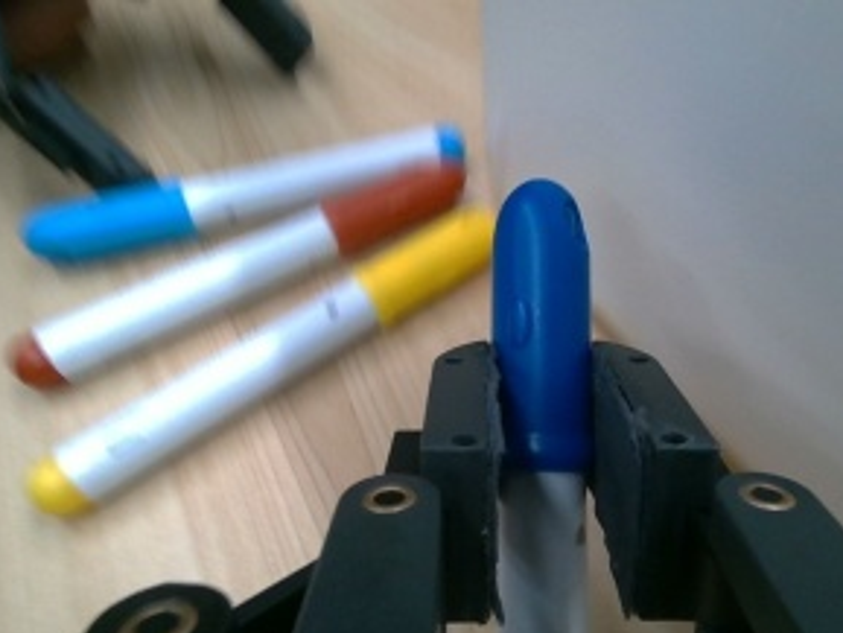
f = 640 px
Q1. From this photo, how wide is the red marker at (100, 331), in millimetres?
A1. Probably around 15 millimetres.

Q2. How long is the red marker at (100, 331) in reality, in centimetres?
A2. It's about 13.5 centimetres long.

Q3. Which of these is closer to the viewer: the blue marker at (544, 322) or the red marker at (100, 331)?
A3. The blue marker.

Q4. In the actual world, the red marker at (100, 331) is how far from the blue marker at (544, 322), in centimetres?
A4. Somewhere around 13.0 centimetres.

